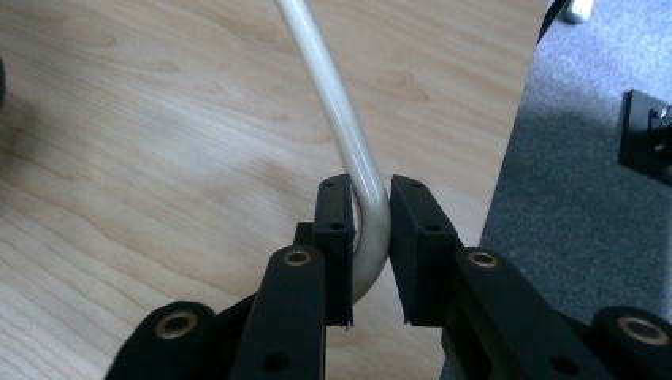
**Question:** From the viewpoint of this shot, is the spot at pixel (205, 78) under 10 centimeters away?
A: No
B: Yes
**Answer:** A: No

**Question:** 30 centimeters — is the spot at pixel (75, 235) closer than that to the camera?
A: Yes
B: No
**Answer:** A: Yes

**Question:** Seen from the camera, which is farther off, the spot at pixel (584, 62) or the spot at pixel (230, 219)?
A: the spot at pixel (584, 62)
B: the spot at pixel (230, 219)
**Answer:** A: the spot at pixel (584, 62)

**Question:** I need the actual distance from the spot at pixel (75, 235) to the spot at pixel (179, 179), not the on-screen one.
A: 5.9 centimeters
B: 9.3 centimeters
**Answer:** A: 5.9 centimeters

**Question:** I want to know how far the spot at pixel (179, 179) is from the camera.
A: 20.1 centimeters
B: 11.8 centimeters
**Answer:** A: 20.1 centimeters

